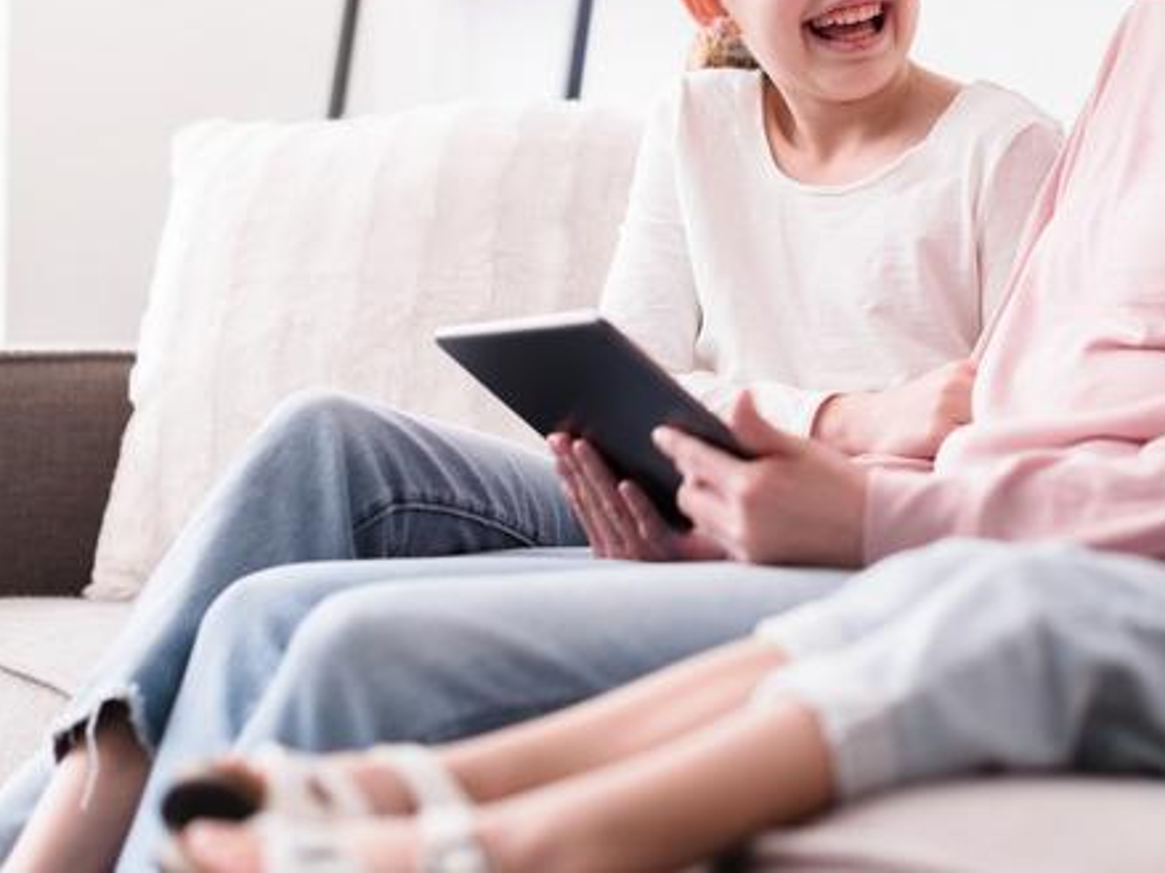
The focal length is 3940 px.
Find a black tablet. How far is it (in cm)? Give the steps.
Position in the image: (587, 391)
Endpoints: (441, 330), (744, 457)
Span in pixels = √((744 - 441)² + (457 - 330)²) = 329 px
Actual span ≈ 17.7 cm
Distance from the camera = focal length × actual span / span in pixels = 3940 × 17.7 / 329 = 212.0 cm
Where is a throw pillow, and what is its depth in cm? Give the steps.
Position in the image: (348, 279)
Endpoints: (88, 587), (614, 115)
Span in pixels = √((614 - 88)² + (587 - 115)²) = 707 px
Actual span ≈ 52.7 cm
Distance from the camera = focal length × actual span / span in pixels = 3940 × 52.7 / 707 = 293.7 cm
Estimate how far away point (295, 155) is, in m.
3.040
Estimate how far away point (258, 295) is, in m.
2.951
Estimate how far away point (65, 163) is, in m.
3.887
